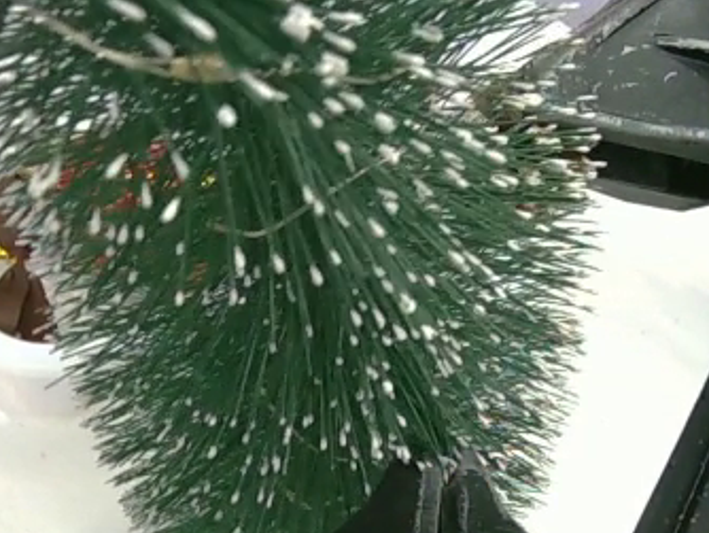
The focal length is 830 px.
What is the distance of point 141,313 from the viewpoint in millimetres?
155

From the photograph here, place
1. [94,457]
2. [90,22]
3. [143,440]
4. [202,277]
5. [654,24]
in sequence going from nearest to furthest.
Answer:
[90,22] < [202,277] < [143,440] < [654,24] < [94,457]

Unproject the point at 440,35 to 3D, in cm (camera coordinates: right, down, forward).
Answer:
(1.4, -3.7, 13.7)

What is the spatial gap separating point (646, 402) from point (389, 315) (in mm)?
431

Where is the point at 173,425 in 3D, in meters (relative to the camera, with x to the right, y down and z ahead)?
(-0.035, 0.031, 0.163)

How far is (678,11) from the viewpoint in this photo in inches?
7.63

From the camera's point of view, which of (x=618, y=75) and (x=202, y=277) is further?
(x=618, y=75)

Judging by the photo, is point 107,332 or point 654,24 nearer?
point 107,332

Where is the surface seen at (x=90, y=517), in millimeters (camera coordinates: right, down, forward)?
(-121, 115, 381)

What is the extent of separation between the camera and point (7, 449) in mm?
395

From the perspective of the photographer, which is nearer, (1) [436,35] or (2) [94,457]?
(1) [436,35]

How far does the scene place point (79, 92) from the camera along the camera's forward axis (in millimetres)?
127

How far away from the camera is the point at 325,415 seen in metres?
0.15

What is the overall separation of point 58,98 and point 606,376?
45.7 cm

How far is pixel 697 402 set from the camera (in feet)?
1.75

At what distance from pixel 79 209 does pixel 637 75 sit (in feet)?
0.41

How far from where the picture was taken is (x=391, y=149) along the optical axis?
0.444ft

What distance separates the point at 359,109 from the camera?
0.424 ft

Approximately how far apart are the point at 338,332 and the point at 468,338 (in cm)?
2.5

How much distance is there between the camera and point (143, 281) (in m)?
0.15

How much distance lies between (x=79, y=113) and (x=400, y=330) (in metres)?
0.06

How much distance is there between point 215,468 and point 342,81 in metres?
0.08

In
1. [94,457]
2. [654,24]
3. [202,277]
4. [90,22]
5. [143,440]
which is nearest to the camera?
[90,22]
